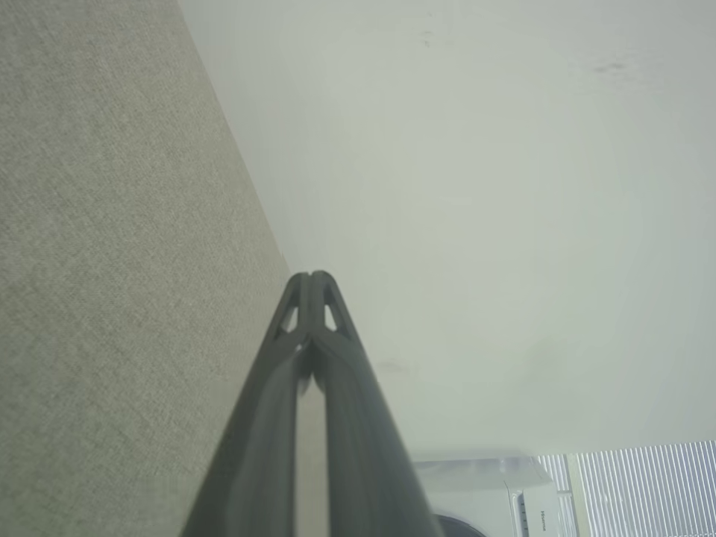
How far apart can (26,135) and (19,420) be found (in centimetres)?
11.6

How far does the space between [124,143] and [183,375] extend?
5.58 inches

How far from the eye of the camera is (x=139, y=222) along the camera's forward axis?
197 mm

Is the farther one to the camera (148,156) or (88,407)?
(148,156)

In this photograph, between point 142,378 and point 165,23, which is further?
point 165,23

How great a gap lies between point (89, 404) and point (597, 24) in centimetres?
61.2

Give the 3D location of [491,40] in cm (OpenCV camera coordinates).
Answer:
(16.1, -27.6, 43.8)

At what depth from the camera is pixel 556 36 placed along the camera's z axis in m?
0.435

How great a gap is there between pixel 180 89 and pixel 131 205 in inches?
4.74

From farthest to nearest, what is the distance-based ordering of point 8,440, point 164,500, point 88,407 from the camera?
point 164,500 > point 88,407 > point 8,440

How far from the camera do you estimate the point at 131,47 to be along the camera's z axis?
0.209 m

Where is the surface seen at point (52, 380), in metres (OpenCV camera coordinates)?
(-0.127, 0.047, 0.141)

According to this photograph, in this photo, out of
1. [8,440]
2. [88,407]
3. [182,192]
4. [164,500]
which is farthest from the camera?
[182,192]

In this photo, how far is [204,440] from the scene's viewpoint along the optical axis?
0.234 meters

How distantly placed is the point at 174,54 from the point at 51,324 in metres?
0.218

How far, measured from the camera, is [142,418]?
18.6 cm

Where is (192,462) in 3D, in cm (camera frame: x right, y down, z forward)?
(-10.2, 12.0, 21.9)

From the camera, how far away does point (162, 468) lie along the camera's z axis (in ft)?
0.644

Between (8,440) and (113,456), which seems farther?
(113,456)

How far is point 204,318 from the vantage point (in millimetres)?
247

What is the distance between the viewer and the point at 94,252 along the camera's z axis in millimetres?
165

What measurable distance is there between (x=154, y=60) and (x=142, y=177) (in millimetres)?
93

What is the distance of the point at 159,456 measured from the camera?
0.195 metres
